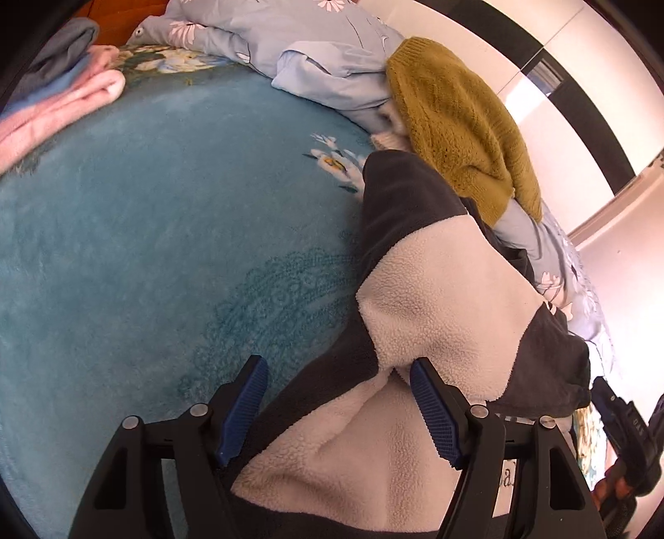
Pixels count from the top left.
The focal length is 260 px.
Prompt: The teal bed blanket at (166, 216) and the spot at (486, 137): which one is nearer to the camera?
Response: the teal bed blanket at (166, 216)

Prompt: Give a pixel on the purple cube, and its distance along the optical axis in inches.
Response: This image doesn't seem to have a purple cube in it.

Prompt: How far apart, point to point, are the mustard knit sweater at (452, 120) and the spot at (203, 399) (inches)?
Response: ~16.2 inches

